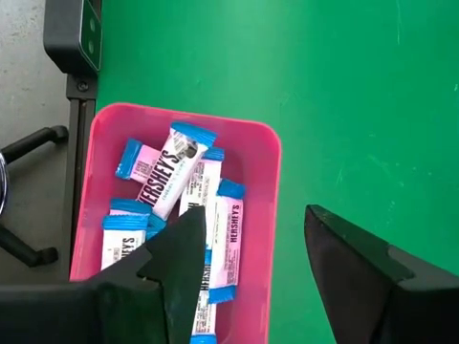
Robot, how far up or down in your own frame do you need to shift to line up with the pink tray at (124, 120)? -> 11 mm up
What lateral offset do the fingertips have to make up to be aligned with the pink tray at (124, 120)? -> 84 mm to the left
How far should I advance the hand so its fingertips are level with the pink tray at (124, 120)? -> 123 mm
